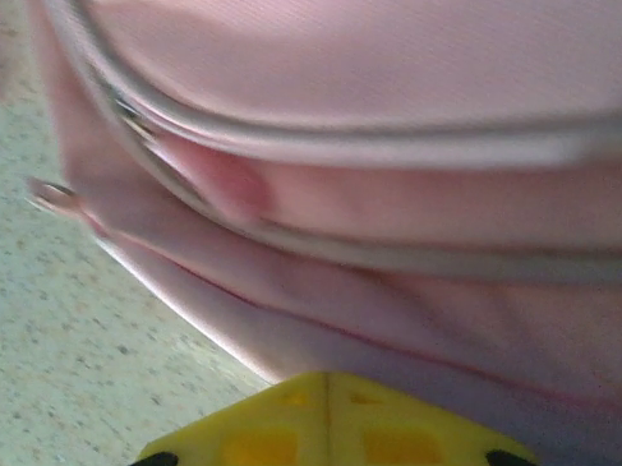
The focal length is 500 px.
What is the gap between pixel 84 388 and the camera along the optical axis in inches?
8.48

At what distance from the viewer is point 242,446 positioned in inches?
2.91

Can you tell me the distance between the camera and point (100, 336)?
210 millimetres

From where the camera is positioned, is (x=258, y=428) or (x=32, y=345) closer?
(x=258, y=428)

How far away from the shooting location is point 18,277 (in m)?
0.224

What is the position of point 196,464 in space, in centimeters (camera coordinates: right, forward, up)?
(-1.4, 6.4, -2.9)

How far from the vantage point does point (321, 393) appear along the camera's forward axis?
0.273 feet

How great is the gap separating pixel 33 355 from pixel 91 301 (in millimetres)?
43

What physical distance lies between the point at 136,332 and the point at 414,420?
0.155 m

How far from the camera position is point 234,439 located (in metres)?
0.073

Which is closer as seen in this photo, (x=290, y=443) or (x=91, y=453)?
(x=290, y=443)

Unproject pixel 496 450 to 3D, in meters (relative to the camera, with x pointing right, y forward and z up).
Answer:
(0.024, 0.066, -0.029)

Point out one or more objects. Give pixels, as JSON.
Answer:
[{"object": "student bag", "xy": [423, 28]}]

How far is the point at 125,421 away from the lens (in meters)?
0.209

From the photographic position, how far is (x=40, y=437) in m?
0.227

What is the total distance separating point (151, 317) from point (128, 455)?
0.060 m
